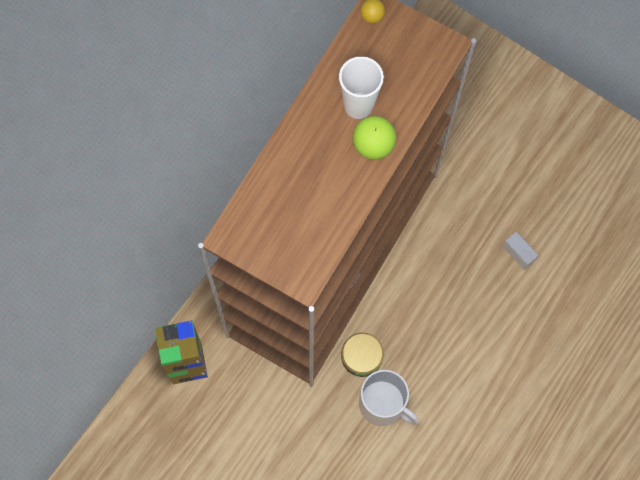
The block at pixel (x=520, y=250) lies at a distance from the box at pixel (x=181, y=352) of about 2.4ft.
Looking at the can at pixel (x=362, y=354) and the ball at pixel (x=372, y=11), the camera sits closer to the ball.
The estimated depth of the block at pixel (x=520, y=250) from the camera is 8.2ft.
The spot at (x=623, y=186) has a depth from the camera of 8.4ft.
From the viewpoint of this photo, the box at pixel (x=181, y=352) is 7.4ft away.
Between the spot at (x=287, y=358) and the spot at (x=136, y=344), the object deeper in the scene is the spot at (x=136, y=344).
